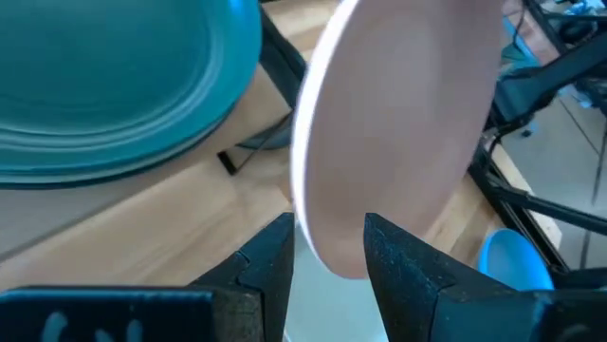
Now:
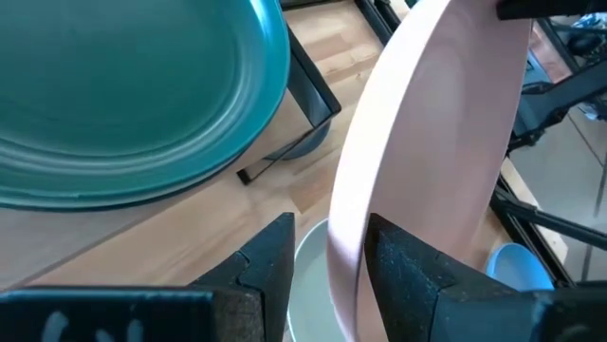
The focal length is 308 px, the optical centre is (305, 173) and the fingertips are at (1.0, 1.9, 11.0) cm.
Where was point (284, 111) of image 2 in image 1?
[258, 93]
